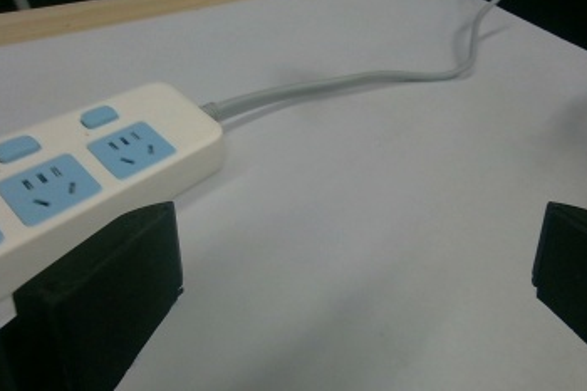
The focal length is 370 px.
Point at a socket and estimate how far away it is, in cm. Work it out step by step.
Pixel: (135, 148)
Opposite edges: (103, 163), (159, 135)
Span in pixels = √((159 − 103)² + (163 − 135)²) = 63 px
True span ≈ 3.2 cm
Depth = focal length × true span / span in pixels = 370 × 3.2 / 63 = 18.8 cm
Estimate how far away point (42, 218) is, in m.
0.161
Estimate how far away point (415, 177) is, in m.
0.264
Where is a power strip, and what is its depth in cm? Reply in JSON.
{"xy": [104, 160], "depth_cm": 18.8}
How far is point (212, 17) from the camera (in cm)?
35.9
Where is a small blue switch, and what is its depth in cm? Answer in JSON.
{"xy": [19, 146], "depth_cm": 18.4}
